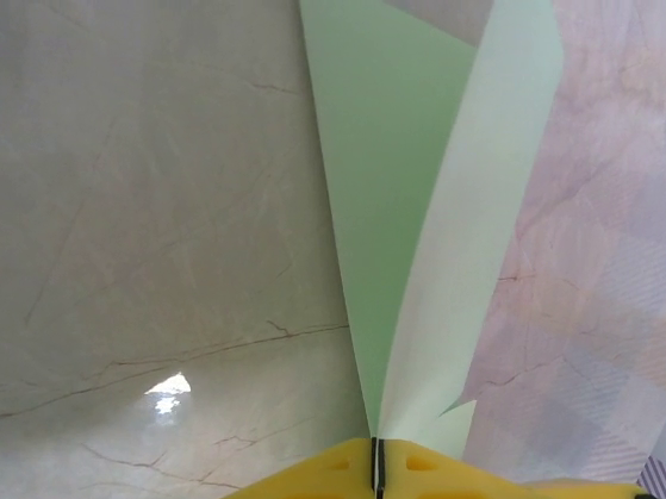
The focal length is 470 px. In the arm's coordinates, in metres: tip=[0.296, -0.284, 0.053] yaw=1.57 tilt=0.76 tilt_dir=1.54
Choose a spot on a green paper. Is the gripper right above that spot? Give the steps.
Green paper: pixel (387, 74)
Going straight down, the gripper lands at: (282, 384)
Error right in the picture ≈ 0.032 m
Error up in the picture ≈ 0.069 m
Picture right, in the arm's axes = (cos(yaw), sin(yaw)) = (cos(1.57), sin(1.57)) = (0.001, 1.000)
Picture up, in the arm's axes = (-sin(yaw), cos(yaw)) = (-1.000, 0.001)
Move = error right * picture right + error up * picture up = 0.032 * (0.001, 1.000) + 0.069 * (-1.000, 0.001) = (-0.069, 0.032) m
Target = tip + move = (0.296, -0.284) + (-0.069, 0.032) = (0.227, -0.252) m
Distance to move = sqrt((-0.069)^2 + 0.032^2) = 0.076 m
Lined up (within 0.02 m)? 0.076 >= 0.02, so no
